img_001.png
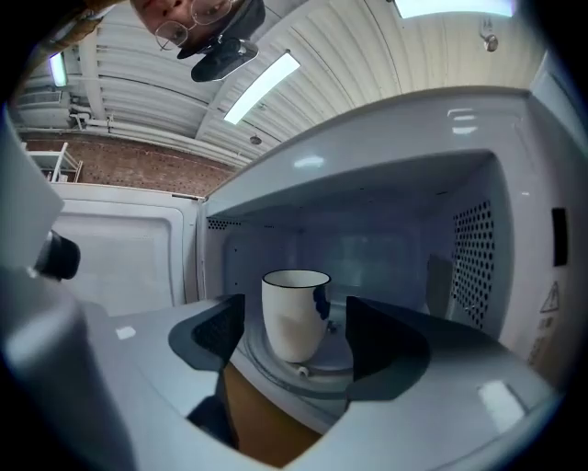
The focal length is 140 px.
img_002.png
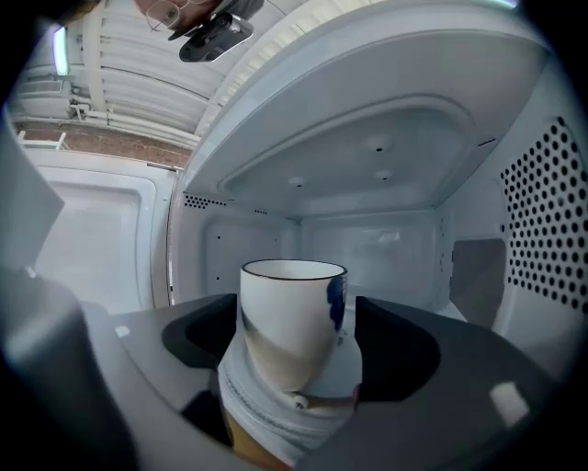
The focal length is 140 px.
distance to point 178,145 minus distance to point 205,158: 1.72 metres
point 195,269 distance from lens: 0.17 metres
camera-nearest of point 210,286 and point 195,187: Point 195,187
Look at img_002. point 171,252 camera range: 0.14 metres
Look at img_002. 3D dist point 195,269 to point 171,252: 0.04 metres
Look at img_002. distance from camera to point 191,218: 0.16 metres
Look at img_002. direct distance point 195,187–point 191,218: 0.05 metres
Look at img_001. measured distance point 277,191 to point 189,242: 0.18 metres
